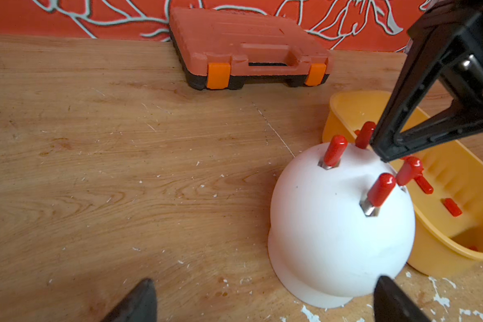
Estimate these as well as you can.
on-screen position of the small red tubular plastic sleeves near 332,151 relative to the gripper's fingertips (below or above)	above
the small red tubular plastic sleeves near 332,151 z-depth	19.8 cm
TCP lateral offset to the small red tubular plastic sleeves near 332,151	right: 5.0 cm
